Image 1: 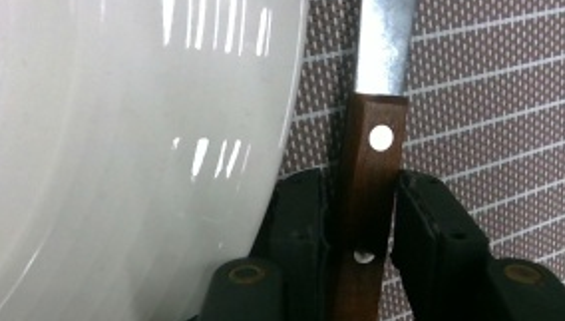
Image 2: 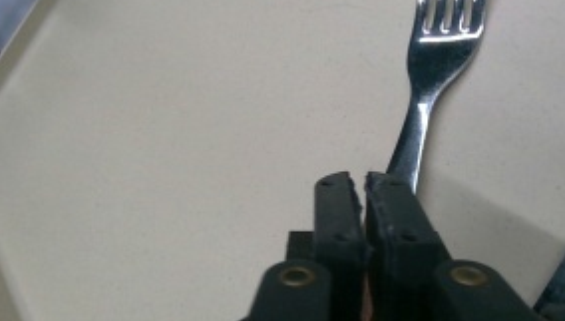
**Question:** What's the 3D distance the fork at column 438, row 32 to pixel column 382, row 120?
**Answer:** 1.4 in

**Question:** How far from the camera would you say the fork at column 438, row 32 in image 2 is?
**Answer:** 5.8 in

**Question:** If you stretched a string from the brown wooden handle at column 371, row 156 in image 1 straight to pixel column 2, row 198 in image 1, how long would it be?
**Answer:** 2.4 in

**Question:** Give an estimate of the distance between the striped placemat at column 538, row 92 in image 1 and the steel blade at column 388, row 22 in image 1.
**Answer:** 2.5 in

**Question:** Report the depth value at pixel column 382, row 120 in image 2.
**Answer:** 5.8 in

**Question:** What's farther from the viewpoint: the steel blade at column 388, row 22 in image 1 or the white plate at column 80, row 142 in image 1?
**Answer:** the steel blade

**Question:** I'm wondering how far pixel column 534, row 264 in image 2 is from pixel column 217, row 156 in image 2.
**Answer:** 5.0 in

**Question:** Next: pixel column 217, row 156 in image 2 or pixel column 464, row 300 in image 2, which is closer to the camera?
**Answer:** pixel column 464, row 300 in image 2

